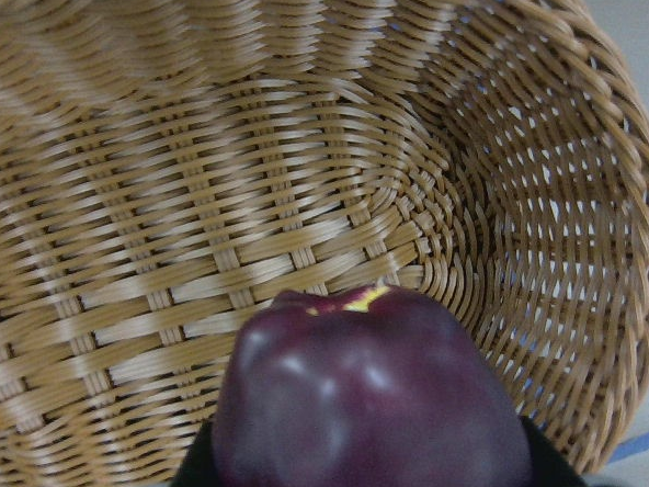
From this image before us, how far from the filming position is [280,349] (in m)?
0.137

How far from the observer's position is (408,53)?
0.636ft

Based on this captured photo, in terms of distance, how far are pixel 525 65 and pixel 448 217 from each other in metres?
0.073

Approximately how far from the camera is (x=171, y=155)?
20.2cm

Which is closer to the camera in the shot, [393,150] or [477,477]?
[477,477]

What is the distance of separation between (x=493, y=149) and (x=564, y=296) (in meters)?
0.067

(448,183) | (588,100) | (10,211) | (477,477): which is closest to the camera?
(477,477)

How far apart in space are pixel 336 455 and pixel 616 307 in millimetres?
127

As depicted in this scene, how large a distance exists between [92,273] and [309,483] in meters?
0.127

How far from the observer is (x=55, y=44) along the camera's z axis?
0.526 ft

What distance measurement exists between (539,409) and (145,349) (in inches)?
6.56

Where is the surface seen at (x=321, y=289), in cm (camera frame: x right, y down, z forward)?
(-0.1, 2.0, 22.1)

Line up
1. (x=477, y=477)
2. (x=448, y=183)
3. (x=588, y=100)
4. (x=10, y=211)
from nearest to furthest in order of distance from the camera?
(x=477, y=477) < (x=588, y=100) < (x=10, y=211) < (x=448, y=183)

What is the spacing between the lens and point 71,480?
21.5 centimetres

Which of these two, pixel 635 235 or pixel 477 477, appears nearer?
pixel 477 477

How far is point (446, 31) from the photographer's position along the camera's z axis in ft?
0.594

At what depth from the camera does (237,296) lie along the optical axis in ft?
0.702

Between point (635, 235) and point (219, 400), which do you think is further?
point (635, 235)

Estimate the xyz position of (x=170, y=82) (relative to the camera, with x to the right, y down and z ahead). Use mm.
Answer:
(-59, -61, 195)

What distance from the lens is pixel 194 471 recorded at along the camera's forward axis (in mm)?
119

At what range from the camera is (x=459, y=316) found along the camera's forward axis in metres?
0.239

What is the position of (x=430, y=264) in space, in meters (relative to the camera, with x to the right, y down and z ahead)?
(0.048, 0.010, 0.232)

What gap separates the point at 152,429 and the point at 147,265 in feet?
0.234
